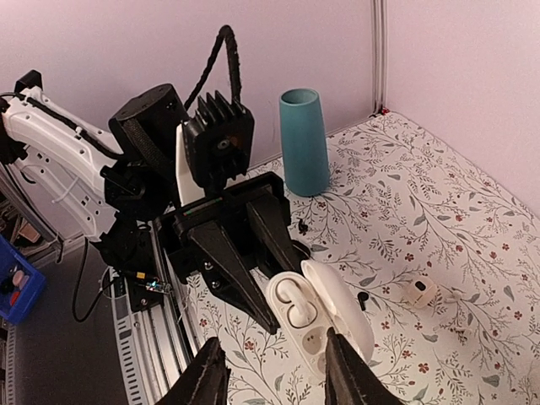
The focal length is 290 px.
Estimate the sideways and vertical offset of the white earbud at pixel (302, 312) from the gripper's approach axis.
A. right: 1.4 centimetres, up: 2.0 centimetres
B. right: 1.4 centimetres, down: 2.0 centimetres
B.
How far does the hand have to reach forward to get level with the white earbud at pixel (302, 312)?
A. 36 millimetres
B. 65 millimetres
A.
